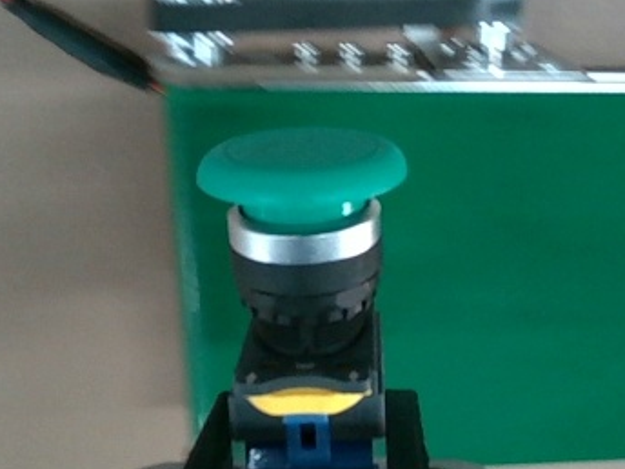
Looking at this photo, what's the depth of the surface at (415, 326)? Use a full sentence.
From where the picture was taken, the surface at (415, 326) is about 246 millimetres away.
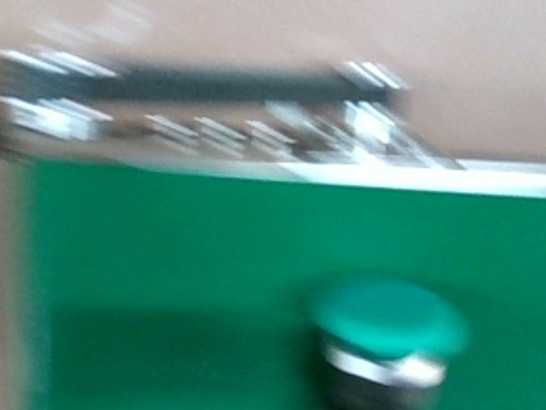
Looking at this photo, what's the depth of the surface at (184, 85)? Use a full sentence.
From where the picture was taken, the surface at (184, 85) is about 214 millimetres away.
